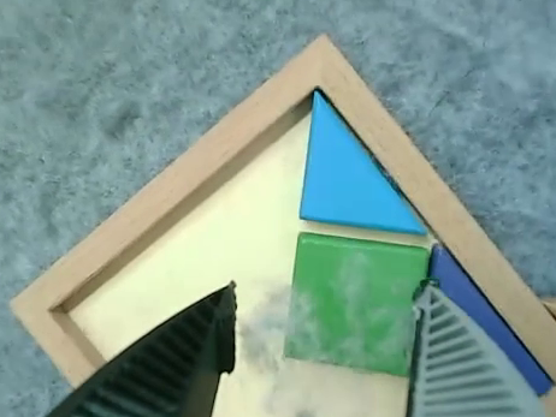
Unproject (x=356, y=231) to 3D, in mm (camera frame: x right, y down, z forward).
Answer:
(21, 6, 147)

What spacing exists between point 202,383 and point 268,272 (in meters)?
0.053

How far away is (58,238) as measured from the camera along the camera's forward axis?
164 millimetres

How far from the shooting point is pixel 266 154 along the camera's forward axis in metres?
0.151

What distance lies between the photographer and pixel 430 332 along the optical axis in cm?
10.8

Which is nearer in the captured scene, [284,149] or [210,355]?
[210,355]

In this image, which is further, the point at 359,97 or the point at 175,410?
the point at 359,97

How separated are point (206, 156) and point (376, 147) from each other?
45 millimetres

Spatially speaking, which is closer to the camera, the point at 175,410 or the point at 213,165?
the point at 175,410

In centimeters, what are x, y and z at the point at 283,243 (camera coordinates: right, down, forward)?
(0.2, 1.0, 15.2)

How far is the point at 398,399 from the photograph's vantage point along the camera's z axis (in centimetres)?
15.1

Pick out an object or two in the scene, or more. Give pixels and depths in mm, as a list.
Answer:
- green square (353, 293): 142 mm
- square wooden tray (173, 189): 150 mm
- dark blue triangle (485, 316): 142 mm
- light blue triangle (347, 184): 143 mm

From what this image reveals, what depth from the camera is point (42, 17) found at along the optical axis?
0.517 feet

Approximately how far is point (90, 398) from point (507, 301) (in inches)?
4.07

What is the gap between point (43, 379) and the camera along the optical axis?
16.9 cm

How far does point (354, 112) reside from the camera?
0.461ft

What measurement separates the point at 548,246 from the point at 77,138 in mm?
134

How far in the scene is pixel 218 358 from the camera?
4.60 inches
